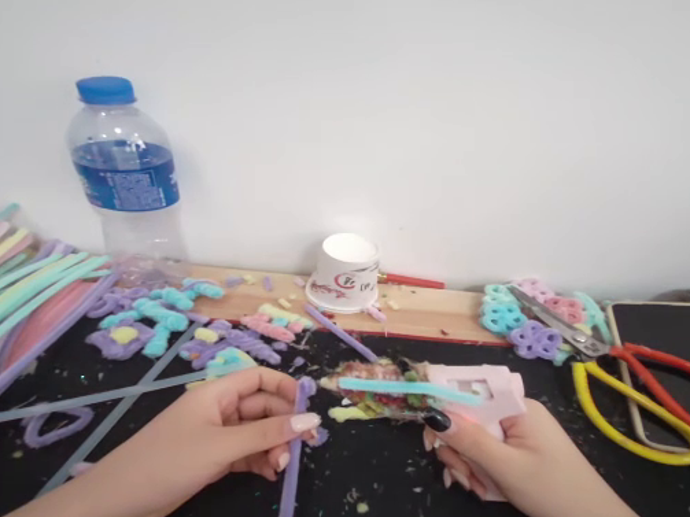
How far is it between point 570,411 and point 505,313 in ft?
0.36

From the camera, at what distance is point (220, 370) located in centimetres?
32.3

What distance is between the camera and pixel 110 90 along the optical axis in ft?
0.85

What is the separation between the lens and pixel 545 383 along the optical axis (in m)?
0.36

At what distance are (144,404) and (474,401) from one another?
0.22 m

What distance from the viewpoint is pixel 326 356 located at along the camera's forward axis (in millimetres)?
355

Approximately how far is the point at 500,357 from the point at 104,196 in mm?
357

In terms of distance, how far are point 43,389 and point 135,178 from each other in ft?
0.67

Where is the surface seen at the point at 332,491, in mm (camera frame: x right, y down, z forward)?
(-7, 187, 271)

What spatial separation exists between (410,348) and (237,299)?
0.551ft

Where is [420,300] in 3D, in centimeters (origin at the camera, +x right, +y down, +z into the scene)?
(7.4, 5.4, 42.8)

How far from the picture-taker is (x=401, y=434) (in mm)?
308

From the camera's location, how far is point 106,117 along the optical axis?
0.27 m

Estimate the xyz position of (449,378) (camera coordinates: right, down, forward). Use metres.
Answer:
(0.057, 0.087, 0.242)

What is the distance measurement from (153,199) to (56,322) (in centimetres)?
15.8

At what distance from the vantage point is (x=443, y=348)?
0.38 metres

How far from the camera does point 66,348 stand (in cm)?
33.1

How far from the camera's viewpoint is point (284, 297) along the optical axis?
411mm
